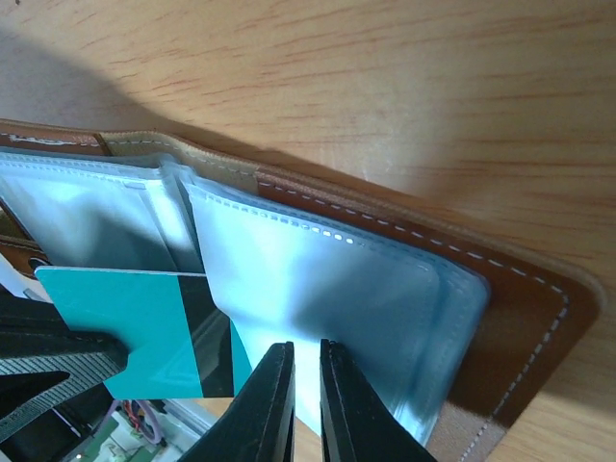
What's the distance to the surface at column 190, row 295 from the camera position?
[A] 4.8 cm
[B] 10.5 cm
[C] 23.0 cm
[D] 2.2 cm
B
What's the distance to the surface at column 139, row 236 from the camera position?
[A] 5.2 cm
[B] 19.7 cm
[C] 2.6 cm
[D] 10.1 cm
D
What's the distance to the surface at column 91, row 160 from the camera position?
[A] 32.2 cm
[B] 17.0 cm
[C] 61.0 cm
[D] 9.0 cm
D
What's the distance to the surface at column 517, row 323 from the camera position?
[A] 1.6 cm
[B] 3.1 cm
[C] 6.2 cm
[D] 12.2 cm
C
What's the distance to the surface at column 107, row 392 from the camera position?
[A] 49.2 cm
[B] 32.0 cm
A
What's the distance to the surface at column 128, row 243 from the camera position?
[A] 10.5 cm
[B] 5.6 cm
A
